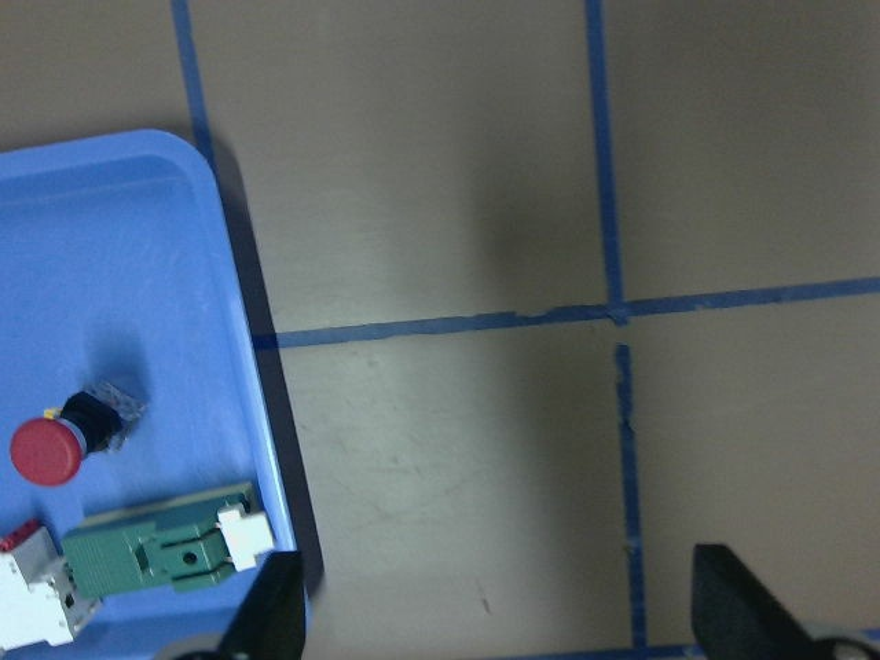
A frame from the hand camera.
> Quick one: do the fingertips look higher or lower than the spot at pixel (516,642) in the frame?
Higher
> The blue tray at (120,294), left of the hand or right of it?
Left
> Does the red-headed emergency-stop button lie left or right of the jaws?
Left
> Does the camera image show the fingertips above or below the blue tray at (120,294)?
Below
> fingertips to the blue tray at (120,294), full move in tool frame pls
21.9 cm to the left; 5.3 cm up; 24.8 cm forward
